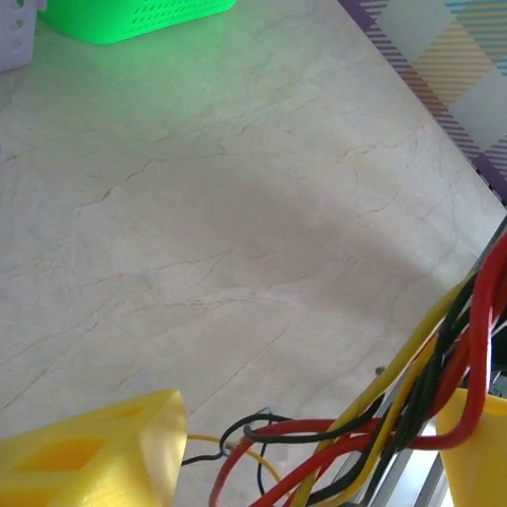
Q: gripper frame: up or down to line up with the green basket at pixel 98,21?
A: up
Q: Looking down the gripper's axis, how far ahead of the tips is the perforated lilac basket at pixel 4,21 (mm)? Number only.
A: 197
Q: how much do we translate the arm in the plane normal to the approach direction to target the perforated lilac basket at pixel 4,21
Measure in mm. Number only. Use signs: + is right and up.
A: [-170, 89]
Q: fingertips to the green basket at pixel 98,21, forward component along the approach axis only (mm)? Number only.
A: 259
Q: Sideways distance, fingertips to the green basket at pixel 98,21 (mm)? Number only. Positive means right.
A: -145
